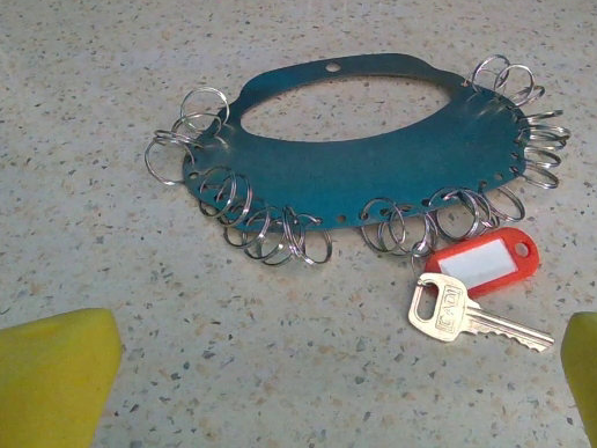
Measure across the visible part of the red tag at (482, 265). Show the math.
True span ≈ 2.3 cm
Endpoints: (473, 239), (492, 292)
Apparent span = √((492 − 473)² + (292 − 239)²) = 56 px
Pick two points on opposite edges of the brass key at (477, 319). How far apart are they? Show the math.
True span ≈ 5.3 cm
Endpoints: (411, 297), (552, 344)
Apparent span = √((552 − 411)² + (344 − 297)²) = 149 px
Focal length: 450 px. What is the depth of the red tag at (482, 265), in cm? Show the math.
Depth = focal length × true span ÷ apparent span = 450 × 2.3 ÷ 56 = 18.5 cm
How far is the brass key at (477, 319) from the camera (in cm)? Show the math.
Depth = focal length × true span ÷ apparent span = 450 × 5.3 ÷ 149 = 16.0 cm
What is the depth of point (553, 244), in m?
0.193
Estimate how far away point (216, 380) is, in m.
0.152
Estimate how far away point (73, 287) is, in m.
0.172
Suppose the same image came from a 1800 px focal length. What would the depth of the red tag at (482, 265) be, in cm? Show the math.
Depth = focal length × true span ÷ apparent span = 1800 × 2.3 ÷ 56 = 73.9 cm
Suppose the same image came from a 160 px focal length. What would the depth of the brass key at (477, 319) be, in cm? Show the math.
Depth = focal length × true span ÷ apparent span = 160 × 5.3 ÷ 149 = 5.7 cm
